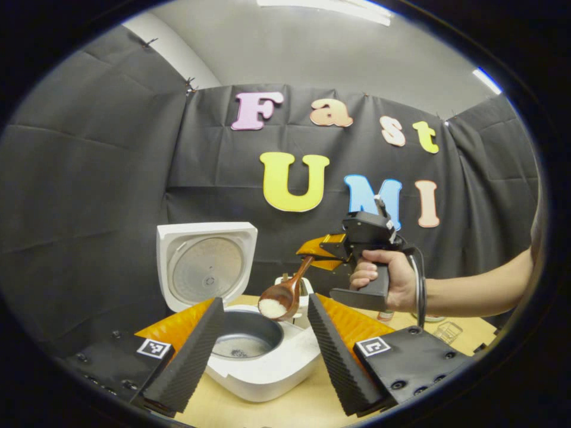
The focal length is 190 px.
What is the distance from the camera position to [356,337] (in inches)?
3.06

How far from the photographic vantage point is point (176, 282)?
12.91 inches

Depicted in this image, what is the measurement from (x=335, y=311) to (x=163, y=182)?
3.368 ft

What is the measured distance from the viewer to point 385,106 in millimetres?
959

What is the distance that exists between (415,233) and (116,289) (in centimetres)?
156.9

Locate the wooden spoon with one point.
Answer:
(284, 295)

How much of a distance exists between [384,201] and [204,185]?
0.971 m

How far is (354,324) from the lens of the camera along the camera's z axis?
0.304ft

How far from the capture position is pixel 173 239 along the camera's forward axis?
295 mm

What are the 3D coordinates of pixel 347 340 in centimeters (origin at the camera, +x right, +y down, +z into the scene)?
(3.6, 7.7, 7.6)

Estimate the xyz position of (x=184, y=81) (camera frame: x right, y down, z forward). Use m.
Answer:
(-0.652, -1.059, 0.858)

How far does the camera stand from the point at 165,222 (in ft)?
2.806

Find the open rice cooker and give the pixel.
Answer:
(262,357)

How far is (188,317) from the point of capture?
0.096 meters

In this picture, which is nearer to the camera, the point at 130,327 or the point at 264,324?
the point at 264,324

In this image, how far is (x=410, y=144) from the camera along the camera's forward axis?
3.133 ft

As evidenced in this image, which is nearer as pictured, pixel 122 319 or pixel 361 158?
pixel 122 319

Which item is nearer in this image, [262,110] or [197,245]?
[197,245]

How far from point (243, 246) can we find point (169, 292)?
0.229 m
